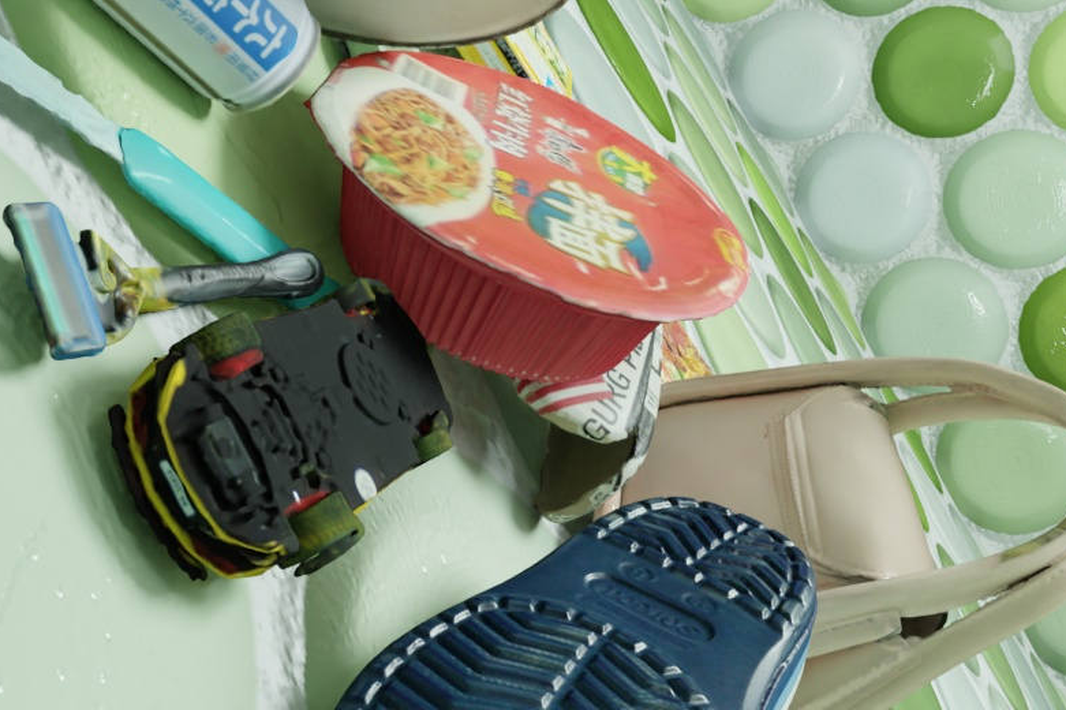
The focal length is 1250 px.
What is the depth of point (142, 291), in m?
0.365
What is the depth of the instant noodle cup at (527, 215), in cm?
52.5
